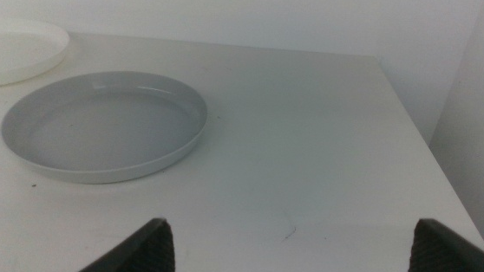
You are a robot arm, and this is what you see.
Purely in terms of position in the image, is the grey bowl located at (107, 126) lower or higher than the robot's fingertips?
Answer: Higher
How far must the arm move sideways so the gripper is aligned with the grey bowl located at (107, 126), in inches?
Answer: Left 7.0 in
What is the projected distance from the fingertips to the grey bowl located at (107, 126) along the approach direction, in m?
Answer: Around 0.280 m
